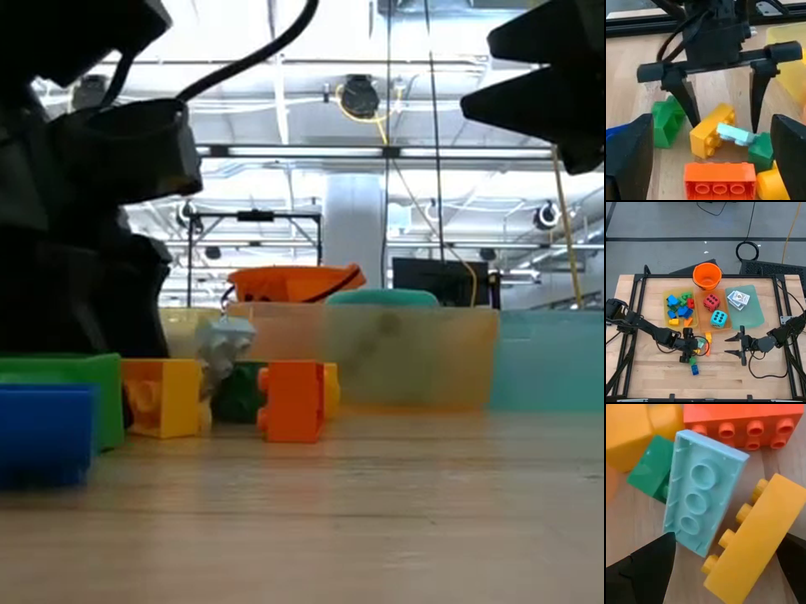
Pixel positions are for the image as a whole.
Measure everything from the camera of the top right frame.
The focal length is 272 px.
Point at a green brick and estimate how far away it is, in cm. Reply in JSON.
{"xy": [667, 124], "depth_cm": 31.3}
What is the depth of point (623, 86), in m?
0.437
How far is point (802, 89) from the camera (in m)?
0.331
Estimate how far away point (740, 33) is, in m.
0.259
